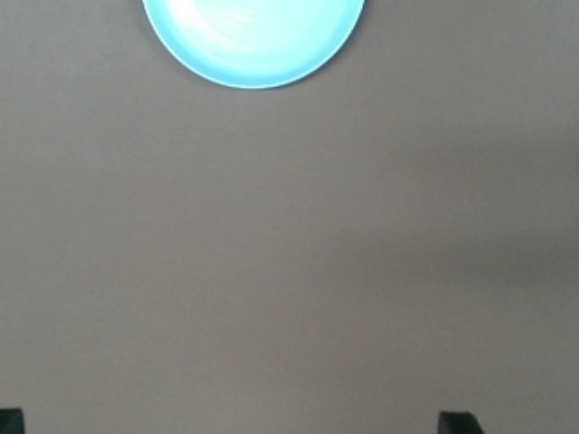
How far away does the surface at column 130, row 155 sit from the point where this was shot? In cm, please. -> It's roughly 60.8 cm from the lens.
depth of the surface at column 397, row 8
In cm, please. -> Maybe 57.5 cm.
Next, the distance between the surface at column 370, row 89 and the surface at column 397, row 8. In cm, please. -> Approximately 7.0 cm.
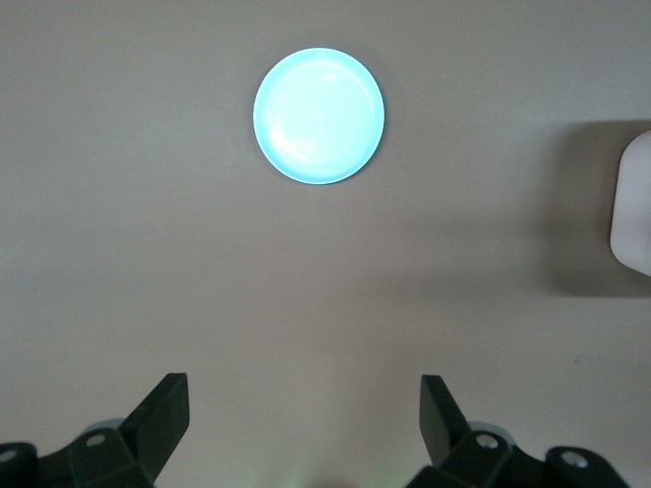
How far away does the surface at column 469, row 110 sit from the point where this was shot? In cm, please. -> It's roughly 56.0 cm from the lens.
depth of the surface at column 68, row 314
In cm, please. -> Maybe 65.3 cm.
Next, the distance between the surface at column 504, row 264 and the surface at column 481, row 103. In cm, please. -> Approximately 24.0 cm.
